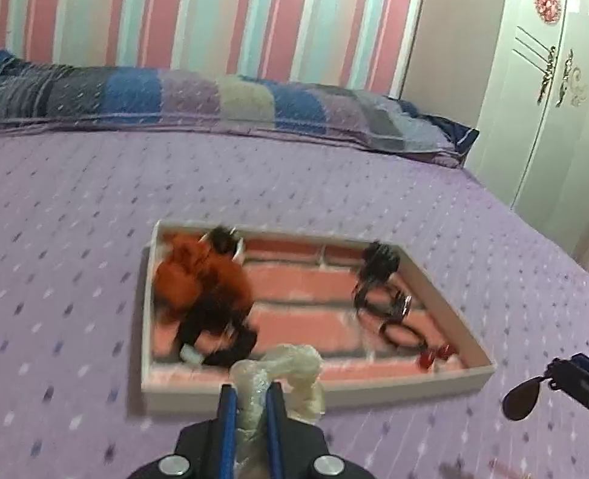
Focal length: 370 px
Who's farther from the camera here, the spot at pixel x=77, y=419 or the spot at pixel x=502, y=459? Use a full sentence.
Between the spot at pixel x=77, y=419 and the spot at pixel x=502, y=459, the greater distance from the camera belongs to the spot at pixel x=502, y=459.

Who's farther from the camera here, the spot at pixel x=127, y=57 or the spot at pixel x=319, y=123? Use a full sentence.
Between the spot at pixel x=127, y=57 and the spot at pixel x=319, y=123, the greater distance from the camera belongs to the spot at pixel x=127, y=57.

Who's farther from the camera here, the spot at pixel x=235, y=25 or the spot at pixel x=509, y=213? Use a full sentence.
Between the spot at pixel x=235, y=25 and the spot at pixel x=509, y=213, the greater distance from the camera belongs to the spot at pixel x=235, y=25.

Report the depth value at the spot at pixel x=548, y=133. Use a full sentence.
The spot at pixel x=548, y=133 appears at a camera distance of 142.0 cm.

Estimate, in the real 3D scene, the distance from the spot at pixel x=502, y=459 to the spot at pixel x=235, y=25. Use a full sentence.
The spot at pixel x=502, y=459 and the spot at pixel x=235, y=25 sit about 169.5 cm from each other.

